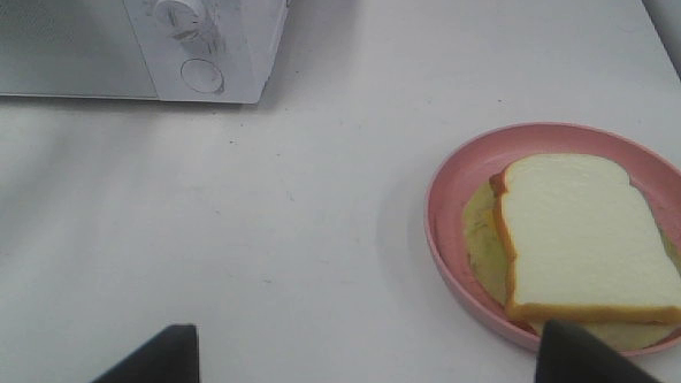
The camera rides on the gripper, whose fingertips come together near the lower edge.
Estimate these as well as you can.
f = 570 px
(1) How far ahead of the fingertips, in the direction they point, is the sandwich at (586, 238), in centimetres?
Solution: 24.0 cm.
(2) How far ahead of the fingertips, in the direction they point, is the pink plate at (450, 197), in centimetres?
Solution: 32.2 cm.
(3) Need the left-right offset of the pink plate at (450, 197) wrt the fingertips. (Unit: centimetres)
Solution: 7.1 cm to the right.
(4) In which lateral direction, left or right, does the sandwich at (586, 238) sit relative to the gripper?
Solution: Right.
